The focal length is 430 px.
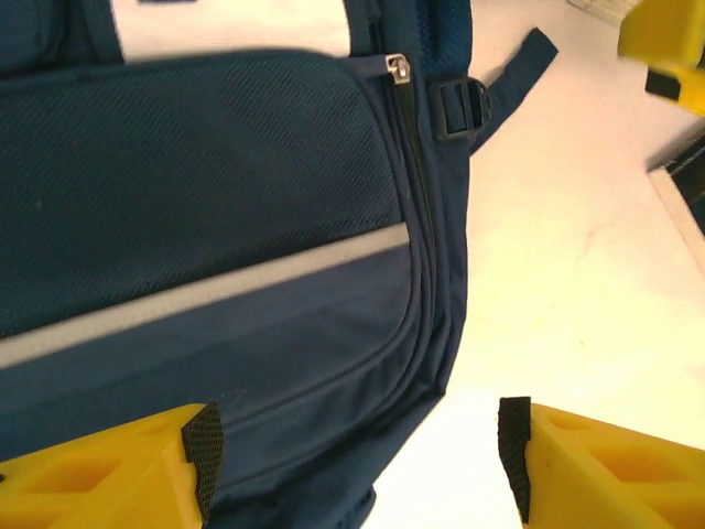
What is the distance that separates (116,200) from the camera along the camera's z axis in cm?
17.7

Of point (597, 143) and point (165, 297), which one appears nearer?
point (165, 297)

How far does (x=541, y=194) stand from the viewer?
295 millimetres

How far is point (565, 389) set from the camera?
0.963 ft

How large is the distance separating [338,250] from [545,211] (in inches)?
6.76

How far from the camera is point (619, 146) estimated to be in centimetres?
31.6

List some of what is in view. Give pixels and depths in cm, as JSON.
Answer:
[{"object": "closed zipper", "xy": [400, 71], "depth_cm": 22.4}]

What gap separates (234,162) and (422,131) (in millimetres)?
103

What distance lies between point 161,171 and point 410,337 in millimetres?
139

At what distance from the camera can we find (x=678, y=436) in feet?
1.044

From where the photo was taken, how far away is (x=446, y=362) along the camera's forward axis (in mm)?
231

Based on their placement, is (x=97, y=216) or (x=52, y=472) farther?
(x=97, y=216)

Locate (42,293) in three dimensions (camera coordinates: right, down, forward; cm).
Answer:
(-12.3, 1.2, 16.9)

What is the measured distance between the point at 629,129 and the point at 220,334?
1.058 ft

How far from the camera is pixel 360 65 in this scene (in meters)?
0.217

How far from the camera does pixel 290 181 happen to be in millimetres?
196

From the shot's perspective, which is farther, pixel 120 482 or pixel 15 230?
pixel 15 230

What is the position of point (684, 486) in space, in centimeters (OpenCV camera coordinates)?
(4.5, 3.0, 5.9)
